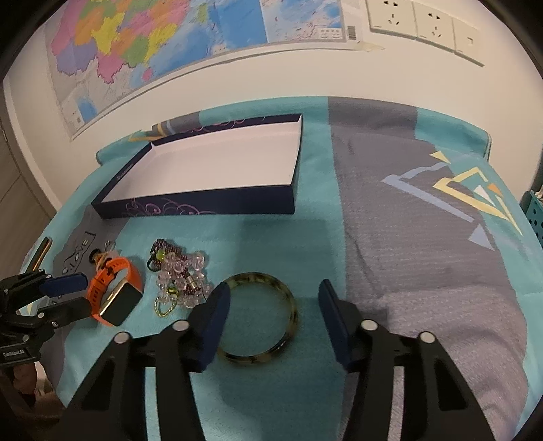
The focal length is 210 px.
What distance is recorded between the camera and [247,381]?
0.098 metres

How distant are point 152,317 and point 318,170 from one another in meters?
0.216

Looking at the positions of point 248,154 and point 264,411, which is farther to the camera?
point 248,154

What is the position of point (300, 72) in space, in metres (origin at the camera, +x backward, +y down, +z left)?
(-0.282, -0.285, -0.049)

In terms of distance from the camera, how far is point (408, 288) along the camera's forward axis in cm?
11.7

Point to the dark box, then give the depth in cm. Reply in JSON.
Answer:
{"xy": [190, 207], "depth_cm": 19.2}

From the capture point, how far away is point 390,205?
0.169 metres

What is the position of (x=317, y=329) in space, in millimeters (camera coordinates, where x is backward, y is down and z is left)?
(-114, 57, -27)

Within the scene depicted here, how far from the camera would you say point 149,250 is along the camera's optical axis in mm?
181

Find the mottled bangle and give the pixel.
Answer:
[261, 319]

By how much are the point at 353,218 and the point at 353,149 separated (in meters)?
0.124

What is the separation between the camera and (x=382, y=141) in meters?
0.243

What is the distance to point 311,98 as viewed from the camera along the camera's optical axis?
0.308 meters

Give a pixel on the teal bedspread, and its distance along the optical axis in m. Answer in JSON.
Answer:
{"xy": [278, 244], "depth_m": 0.162}

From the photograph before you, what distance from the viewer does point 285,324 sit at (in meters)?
0.119

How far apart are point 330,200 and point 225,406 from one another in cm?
18.3

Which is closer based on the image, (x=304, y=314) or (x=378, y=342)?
(x=378, y=342)

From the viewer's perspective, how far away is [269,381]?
0.319 feet

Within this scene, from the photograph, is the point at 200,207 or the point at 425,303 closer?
the point at 425,303

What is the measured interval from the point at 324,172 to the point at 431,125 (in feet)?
0.916
